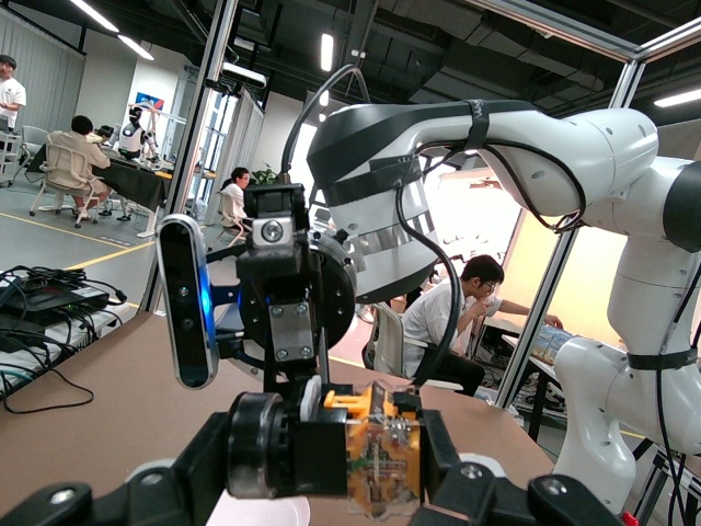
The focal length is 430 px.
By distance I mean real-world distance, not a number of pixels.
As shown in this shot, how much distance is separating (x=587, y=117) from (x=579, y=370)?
45.8 cm

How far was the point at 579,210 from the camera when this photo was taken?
1.657 ft

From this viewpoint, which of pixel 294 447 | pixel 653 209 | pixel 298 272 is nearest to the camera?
pixel 294 447

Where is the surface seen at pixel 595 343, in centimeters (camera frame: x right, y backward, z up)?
(44.6, -78.0, -14.0)

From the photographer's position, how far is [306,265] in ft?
0.688

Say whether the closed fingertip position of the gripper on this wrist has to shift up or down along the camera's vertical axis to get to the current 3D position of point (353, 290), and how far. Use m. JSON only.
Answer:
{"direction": "up", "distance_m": 0.048}

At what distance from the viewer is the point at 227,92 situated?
1.196 meters

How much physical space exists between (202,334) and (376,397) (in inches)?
4.76

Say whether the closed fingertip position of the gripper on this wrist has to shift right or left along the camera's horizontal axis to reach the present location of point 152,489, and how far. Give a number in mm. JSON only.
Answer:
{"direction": "left", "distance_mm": 41}

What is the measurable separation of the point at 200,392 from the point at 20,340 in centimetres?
38.6

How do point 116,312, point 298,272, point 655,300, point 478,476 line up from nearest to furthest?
point 478,476, point 298,272, point 655,300, point 116,312

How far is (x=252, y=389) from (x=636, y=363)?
2.632 feet

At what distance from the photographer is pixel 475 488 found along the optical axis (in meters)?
0.105

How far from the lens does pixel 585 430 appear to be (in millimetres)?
724

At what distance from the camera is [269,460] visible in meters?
0.136

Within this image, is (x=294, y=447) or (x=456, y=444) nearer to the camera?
(x=294, y=447)

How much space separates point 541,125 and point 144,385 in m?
0.892

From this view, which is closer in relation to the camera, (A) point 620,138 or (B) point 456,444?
(A) point 620,138

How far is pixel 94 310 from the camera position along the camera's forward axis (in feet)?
3.737

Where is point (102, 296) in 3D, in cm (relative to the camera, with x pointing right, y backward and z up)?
(-70.6, -118.3, -8.0)

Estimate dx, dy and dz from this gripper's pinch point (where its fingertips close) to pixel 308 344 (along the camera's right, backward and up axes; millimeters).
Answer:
(-13, -50, 24)

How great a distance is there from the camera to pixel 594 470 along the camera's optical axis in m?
0.699

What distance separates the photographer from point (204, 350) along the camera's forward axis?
233 mm

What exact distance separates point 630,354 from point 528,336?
0.858m

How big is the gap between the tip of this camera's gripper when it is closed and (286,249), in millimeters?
79

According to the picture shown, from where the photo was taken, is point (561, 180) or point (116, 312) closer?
point (561, 180)

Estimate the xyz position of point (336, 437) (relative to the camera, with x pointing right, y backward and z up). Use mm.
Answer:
(-6, -136, -55)
